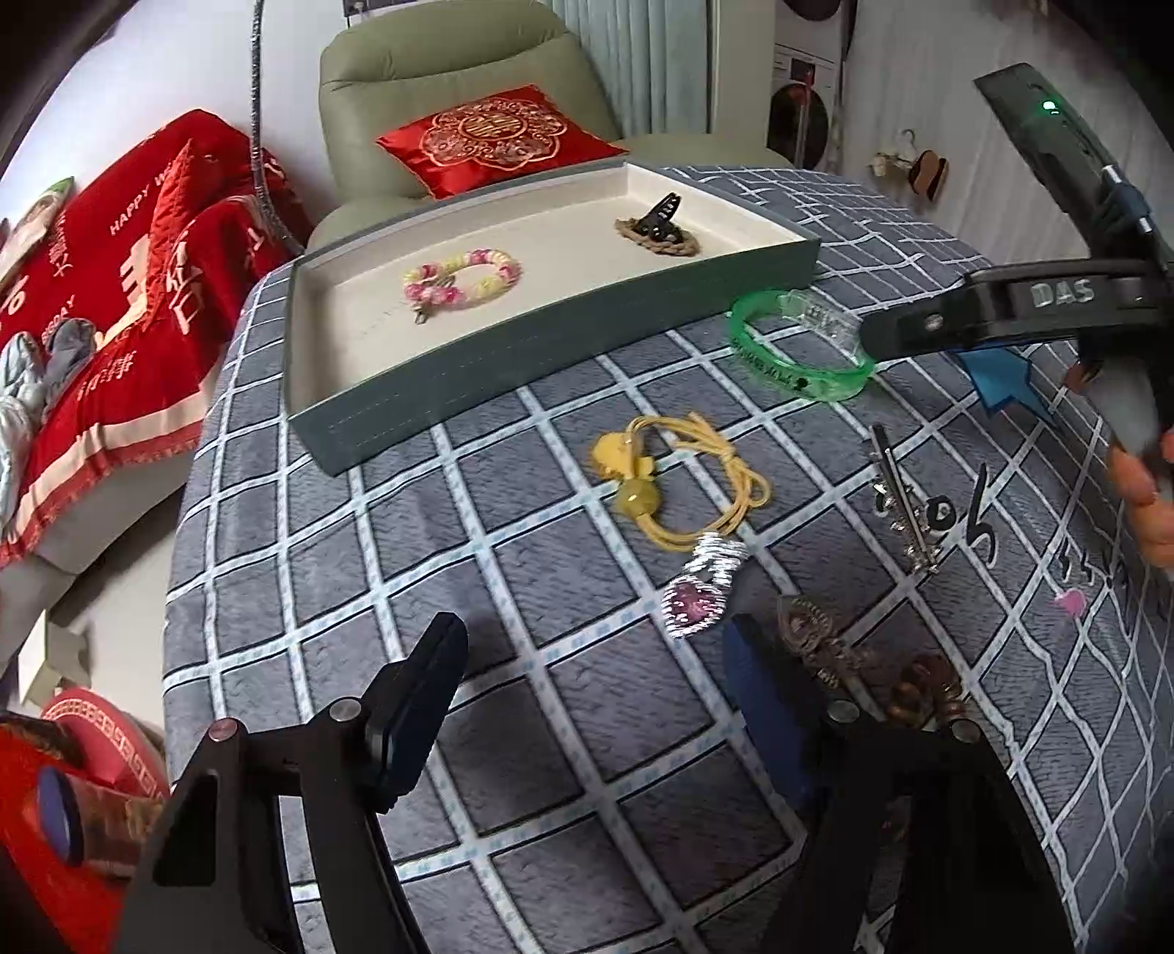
> From the gripper camera's point of view, where exactly is the pink heart pendant? Please answer with x, y, z in centimeters using the axes x right, y down, z forward.
(3.2, 2.5, 12.9)
> Estimate the camera-relative 3D coordinates of the brown ornament. Units: centimeters. Axes: x right, y down, z forward.
(7.6, 4.5, 11.7)
